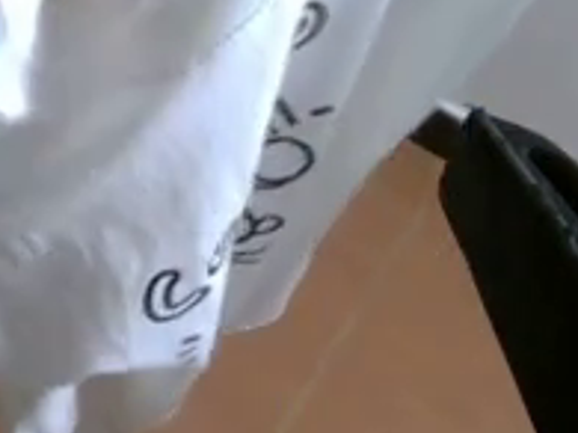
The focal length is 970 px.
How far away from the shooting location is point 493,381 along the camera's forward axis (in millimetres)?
1461

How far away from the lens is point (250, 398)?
4.372 feet

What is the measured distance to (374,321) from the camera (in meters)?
1.464

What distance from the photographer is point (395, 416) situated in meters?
1.377

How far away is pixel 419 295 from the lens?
151.4 centimetres

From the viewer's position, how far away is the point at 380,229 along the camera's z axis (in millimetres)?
1570
